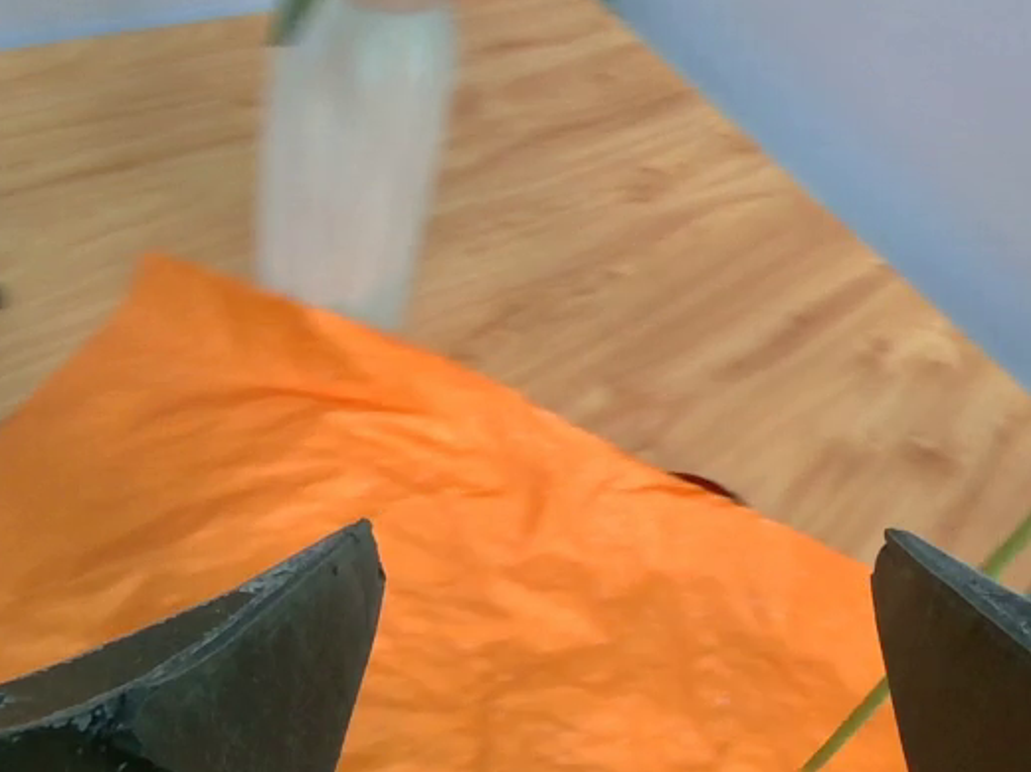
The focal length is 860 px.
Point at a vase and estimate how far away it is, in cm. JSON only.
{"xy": [365, 64], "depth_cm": 34.6}
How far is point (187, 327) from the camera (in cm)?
46.1
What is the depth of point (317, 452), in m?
0.434
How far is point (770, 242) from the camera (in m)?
0.728
